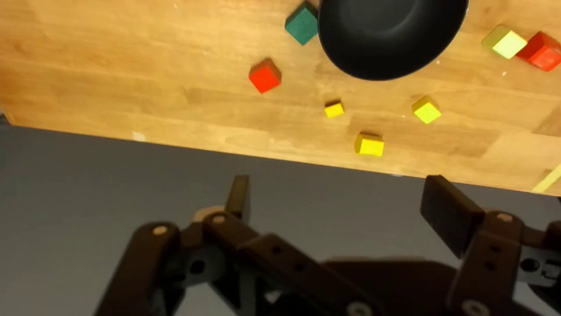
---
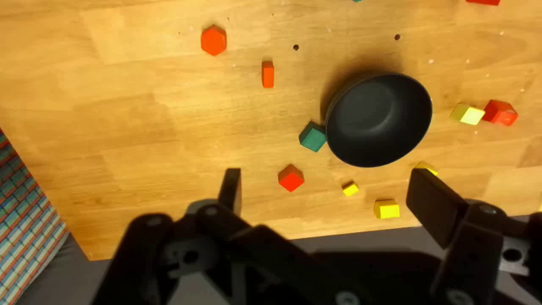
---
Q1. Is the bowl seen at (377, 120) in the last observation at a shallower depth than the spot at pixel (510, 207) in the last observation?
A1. Yes

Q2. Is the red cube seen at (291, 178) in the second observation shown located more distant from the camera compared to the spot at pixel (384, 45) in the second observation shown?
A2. Yes

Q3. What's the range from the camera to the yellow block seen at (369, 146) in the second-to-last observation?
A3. Around 58.1 cm

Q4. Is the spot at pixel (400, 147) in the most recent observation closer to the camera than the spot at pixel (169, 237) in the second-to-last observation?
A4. No

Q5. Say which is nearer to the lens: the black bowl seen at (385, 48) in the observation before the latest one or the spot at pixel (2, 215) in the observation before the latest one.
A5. The black bowl seen at (385, 48) in the observation before the latest one

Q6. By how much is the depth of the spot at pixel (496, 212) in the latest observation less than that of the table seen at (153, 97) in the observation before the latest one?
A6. 45.1 cm

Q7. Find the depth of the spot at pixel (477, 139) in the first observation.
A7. Around 58.4 cm

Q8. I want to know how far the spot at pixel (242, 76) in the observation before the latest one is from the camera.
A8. Around 52.5 cm

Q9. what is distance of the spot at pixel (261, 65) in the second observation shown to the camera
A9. Around 50.1 cm

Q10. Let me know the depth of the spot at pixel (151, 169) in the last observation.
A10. Around 60.4 cm

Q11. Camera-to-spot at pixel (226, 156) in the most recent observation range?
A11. Around 59.5 cm

